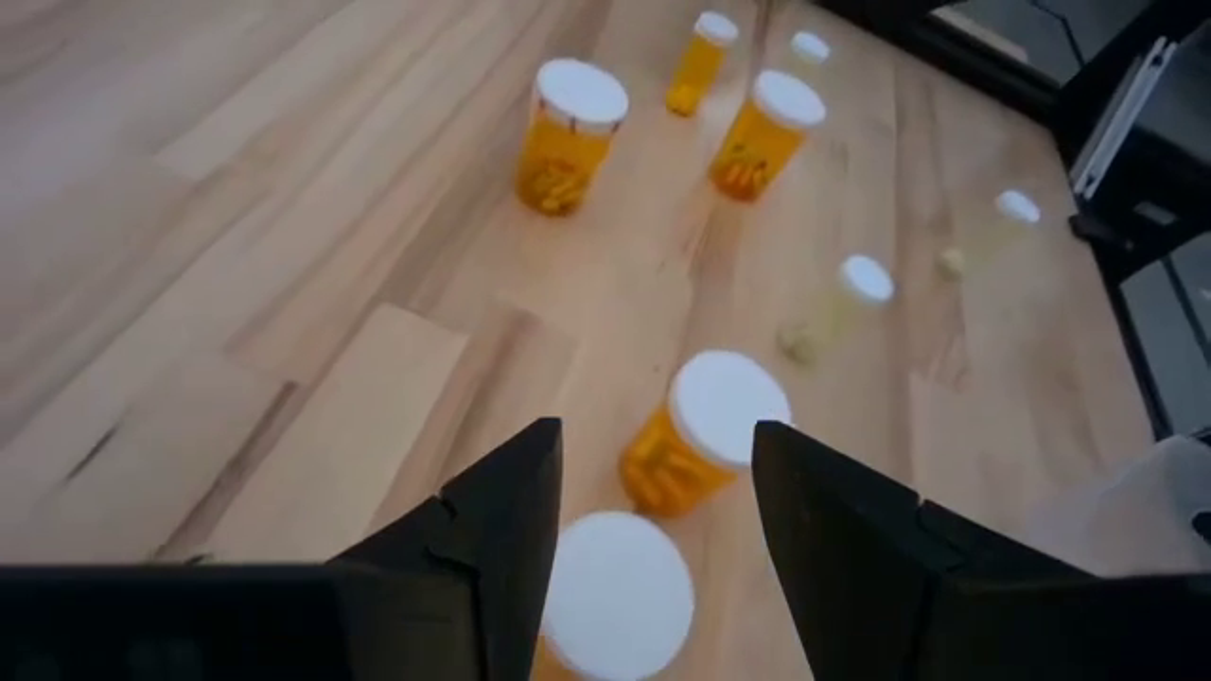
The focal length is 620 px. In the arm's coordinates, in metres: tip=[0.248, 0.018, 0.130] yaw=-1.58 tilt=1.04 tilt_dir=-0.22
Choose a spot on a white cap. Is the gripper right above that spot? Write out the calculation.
White cap: pixel (725, 394)
Where the gripper would land: (508, 633)
Gap right in the picture: about 0.059 m
Gap up in the picture: about 0.072 m
Picture right, in the arm's axes = (cos(yaw), sin(yaw)) = (cos(-1.58), sin(-1.58)) = (-0.009, -1.000)
Picture up, in the arm's axes = (-sin(yaw), cos(yaw)) = (1.000, -0.009)
Move = gap right * picture right + gap up * picture up = 0.059 * (-0.009, -1.000) + 0.072 * (1.000, -0.009) = (0.071, -0.060) m
Goal = tip + move = (0.248, 0.018) + (0.071, -0.060) = (0.319, -0.042) m
Distance to move = sqrt(0.071^2 + (-0.060)^2) = 0.093 m
Lined up (within 0.02 m)? 0.093 >= 0.02, so no
